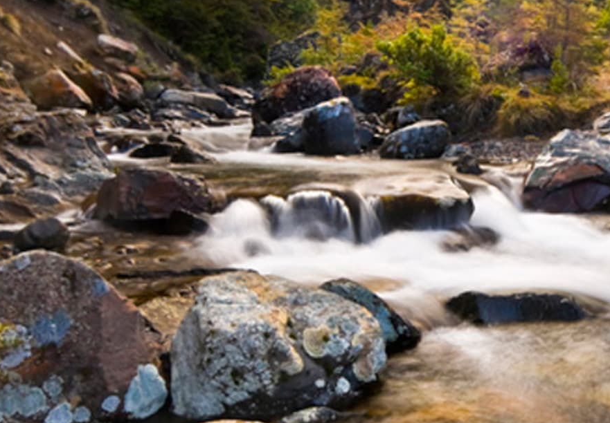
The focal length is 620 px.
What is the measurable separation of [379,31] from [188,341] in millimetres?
18591

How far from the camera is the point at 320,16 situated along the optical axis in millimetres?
23009

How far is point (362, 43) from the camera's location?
1985 cm

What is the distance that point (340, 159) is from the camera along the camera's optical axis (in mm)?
11096

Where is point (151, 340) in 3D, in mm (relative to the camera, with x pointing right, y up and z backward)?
(-797, -687, -3731)

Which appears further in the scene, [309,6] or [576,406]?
[309,6]

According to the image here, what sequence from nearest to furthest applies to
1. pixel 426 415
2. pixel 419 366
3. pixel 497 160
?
pixel 426 415 → pixel 419 366 → pixel 497 160

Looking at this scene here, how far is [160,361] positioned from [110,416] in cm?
36

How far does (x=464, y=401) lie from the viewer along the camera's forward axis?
11.3ft

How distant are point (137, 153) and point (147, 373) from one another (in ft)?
25.2

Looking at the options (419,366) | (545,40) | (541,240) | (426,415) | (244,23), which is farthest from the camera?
(244,23)

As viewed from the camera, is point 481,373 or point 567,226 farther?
point 567,226

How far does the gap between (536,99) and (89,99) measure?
8.95 meters

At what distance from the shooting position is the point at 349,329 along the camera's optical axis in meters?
3.68

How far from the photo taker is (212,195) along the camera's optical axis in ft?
23.8

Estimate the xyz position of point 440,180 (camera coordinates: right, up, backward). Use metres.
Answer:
(1.80, 0.41, -8.16)

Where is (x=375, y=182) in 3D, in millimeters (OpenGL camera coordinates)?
(937, 388, -8229)

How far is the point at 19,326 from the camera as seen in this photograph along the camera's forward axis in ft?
11.5

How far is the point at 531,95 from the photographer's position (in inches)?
459

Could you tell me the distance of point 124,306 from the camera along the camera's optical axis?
3.72 m

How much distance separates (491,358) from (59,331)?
2.48 metres

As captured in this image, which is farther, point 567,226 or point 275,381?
point 567,226

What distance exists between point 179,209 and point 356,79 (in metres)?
11.0
